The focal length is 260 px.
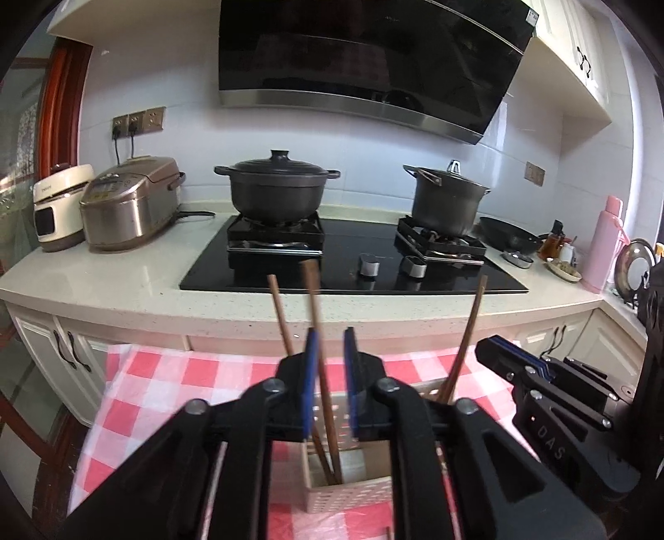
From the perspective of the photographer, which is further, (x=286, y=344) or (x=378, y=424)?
(x=286, y=344)

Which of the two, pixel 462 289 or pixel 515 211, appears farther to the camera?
pixel 515 211

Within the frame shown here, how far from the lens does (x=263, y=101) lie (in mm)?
627

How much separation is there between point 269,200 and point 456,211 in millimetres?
454

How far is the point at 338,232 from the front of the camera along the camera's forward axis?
720 millimetres

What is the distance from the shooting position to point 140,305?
334mm

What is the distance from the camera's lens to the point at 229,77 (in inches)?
20.92

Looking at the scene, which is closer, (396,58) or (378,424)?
(378,424)

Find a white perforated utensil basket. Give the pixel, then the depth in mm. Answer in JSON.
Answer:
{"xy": [349, 488], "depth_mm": 128}

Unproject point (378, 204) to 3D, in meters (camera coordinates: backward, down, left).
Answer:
(-0.926, -0.259, -0.178)

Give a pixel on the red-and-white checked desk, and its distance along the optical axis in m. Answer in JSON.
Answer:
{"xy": [166, 382], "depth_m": 0.319}

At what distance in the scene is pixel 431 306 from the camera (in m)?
0.44

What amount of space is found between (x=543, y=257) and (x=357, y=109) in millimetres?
947

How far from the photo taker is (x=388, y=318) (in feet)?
1.29

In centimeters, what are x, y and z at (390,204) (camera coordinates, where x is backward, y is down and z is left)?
(-93.2, -26.1, -22.6)

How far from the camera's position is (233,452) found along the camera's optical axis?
0.05 meters

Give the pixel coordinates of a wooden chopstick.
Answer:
(322, 374)

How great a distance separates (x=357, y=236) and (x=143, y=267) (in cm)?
54.6

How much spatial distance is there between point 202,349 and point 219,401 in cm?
11.0

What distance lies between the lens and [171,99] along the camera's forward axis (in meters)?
0.61
